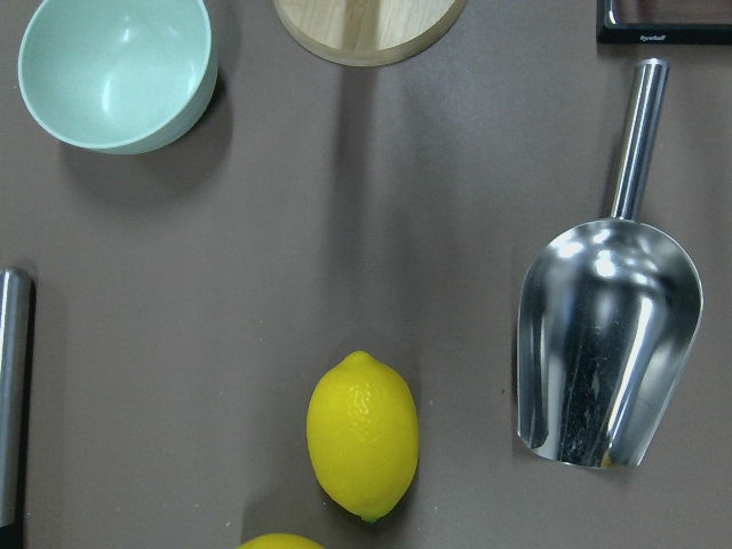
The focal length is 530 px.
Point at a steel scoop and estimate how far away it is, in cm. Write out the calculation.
Position in the image: (606, 344)
Endpoints: (551, 240), (702, 293)
Apparent span = √((702 − 551)² + (293 − 240)²) = 160 px
Actual span ≈ 8.6 cm
Distance from the camera = focal length × actual span ÷ apparent span = 530 × 8.6 ÷ 160 = 28.5 cm
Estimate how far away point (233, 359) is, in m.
0.36
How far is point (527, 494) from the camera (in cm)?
32.4
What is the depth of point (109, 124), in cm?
38.7
